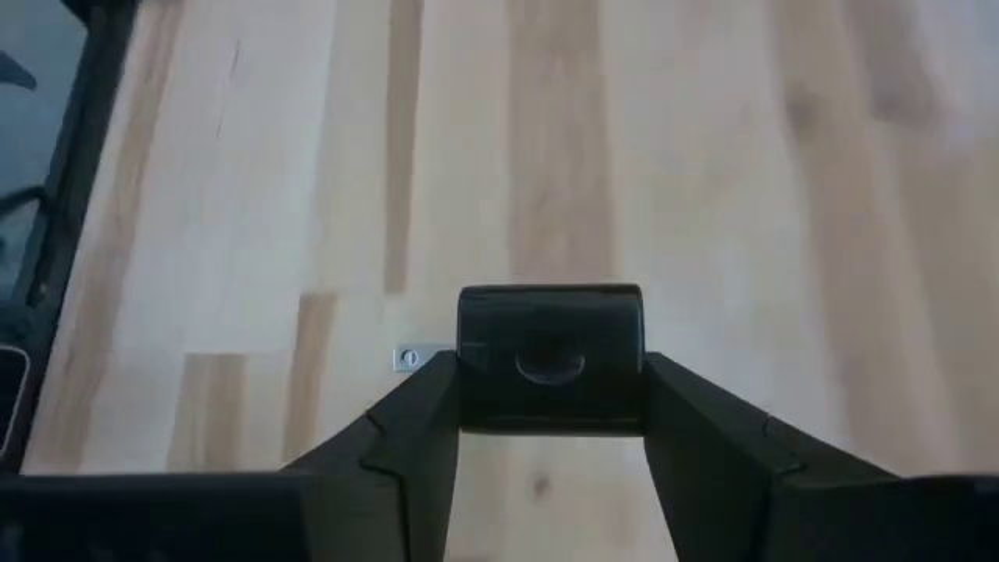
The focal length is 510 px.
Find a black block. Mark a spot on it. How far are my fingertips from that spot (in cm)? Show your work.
Where the fingertips would meet: at (551, 372), depth: about 10.9 cm
Black block: at (548, 333), depth: about 10.2 cm
Forward = object depth - fingertip depth = 10.2 - 10.9 = -0.7 cm
Right of the fingertips: about -0.1 cm
Down from the fingertips: about -0.9 cm
Straight-line distance = sqrt(forward^2 + right^2 + down^2) = sqrt((-0.7)^2 + (-0.1)^2 + (-0.9)^2) = 1.1 cm
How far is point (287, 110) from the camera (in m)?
0.234
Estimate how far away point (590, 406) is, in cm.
10.0
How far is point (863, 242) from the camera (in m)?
0.223
